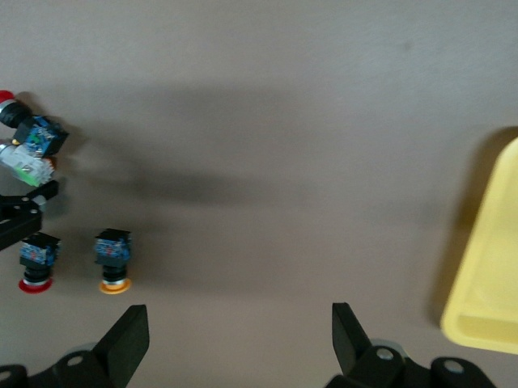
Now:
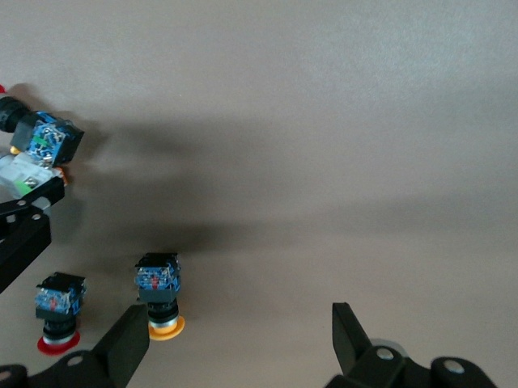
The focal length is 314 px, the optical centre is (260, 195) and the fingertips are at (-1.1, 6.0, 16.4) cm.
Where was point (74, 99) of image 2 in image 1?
[64, 108]
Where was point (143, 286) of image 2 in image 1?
[100, 252]
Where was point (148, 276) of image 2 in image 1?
[104, 245]
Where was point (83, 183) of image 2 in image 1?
[65, 170]
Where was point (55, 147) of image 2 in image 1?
[45, 144]
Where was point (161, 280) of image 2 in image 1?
[113, 250]
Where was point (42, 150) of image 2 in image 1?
[35, 145]
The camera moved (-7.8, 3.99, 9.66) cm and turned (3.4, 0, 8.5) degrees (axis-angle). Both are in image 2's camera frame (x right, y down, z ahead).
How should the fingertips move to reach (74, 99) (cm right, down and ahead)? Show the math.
Same point in image 1: (64, 108)
Lens distortion: small
With the camera's turn undone = (64, 108) rotated by (-3.4, 0, -8.5) degrees = (57, 157)
Disparity in y = 157 - 99 = 58 px
Pixels from centre = 157 - 195 = -38 px
Depth = (focal length * move down - pixels from centre * move ahead) / disparity = (314 * 3.99 - (-38) * 9.66) / 58 = (1252.86 - (-367.08)) / 58 = 1619.94 / 58 = 27.9 cm
Right of the camera: about -16.8 cm
Down from the camera: about -8.7 cm
Offset = (right, down, depth) - fingertips = (-16.8, -8.7, 27.9) - (-1.1, 6.0, 16.4) = (-15.7, -14.7, 11.5) cm
If I closed now, would that point be between the fingertips? no
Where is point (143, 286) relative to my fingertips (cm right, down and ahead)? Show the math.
Same point in image 1: (100, 252)
Lens distortion: small
With the camera's turn undone = (100, 252) rotated by (-3.4, 0, -8.5) degrees = (109, 295)
Disparity in x = 109 - 143 = -34 px
Pixels from centre = 109 - 260 = -151 px
Depth = (focal length * move right - pixels from centre * move ahead) / disparity = (314 * (-7.8) - (-151) * 9.66) / (-34) = (-2449.2 - (-1458.66)) / (-34) = -990.54 / (-34) = 29.1 cm
Right of the camera = (x - centre x) * depth / focal length = (143 - 260) * 29.1 / 314 = -10.8 cm
Down from the camera = (y - centre y) * depth / focal length = (286 - 195) * 29.1 / 314 = 8.4 cm
Offset = (right, down, depth) - fingertips = (-10.8, 8.4, 29.1) - (-1.1, 6.0, 16.4) = (-9.7, 2.4, 12.7) cm
If I closed now, would that point be between the fingertips? no
